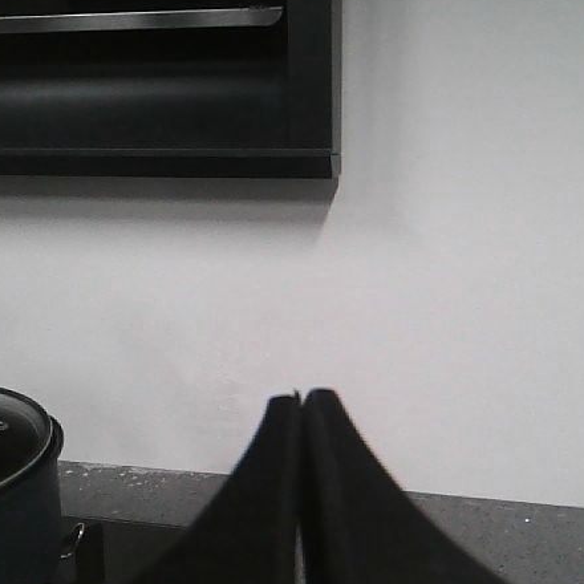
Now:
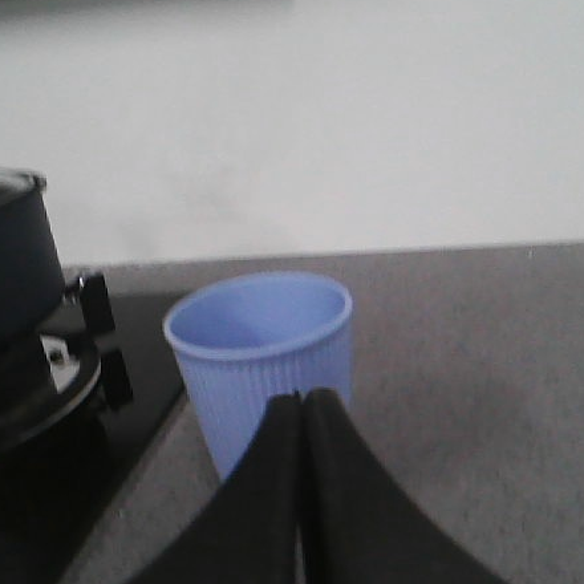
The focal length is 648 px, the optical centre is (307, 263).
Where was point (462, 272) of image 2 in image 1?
[459, 534]
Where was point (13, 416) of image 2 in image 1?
out of view
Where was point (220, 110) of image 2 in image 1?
[237, 336]
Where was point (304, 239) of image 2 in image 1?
hidden
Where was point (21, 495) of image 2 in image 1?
out of view
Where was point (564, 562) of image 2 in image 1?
out of view
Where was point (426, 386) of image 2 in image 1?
out of view
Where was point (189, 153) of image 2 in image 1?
[201, 370]
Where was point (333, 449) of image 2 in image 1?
on the gripper
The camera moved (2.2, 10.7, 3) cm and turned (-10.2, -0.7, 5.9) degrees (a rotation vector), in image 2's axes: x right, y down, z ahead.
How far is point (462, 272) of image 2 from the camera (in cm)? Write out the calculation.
Same point in image 1: (459, 534)
Lens distortion: small
Corrected for the turn = (459, 534) rotated by (10.2, 0.7, -5.9) degrees = (479, 391)
Disparity in y = 391 - 272 = 119 px
Pixels from centre = 391 - 263 = 128 px
Depth = (focal length × move down - pixels from centre × move ahead) / disparity = (648 × 10.7 - 128 × 3) / 119 = (6933.6 - 384) / 119 = 6549.6 / 119 = 55.0 cm
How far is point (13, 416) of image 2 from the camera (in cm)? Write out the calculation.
Same point in image 1: out of view, so can't triangulate
Depth ≈ 39.3 cm
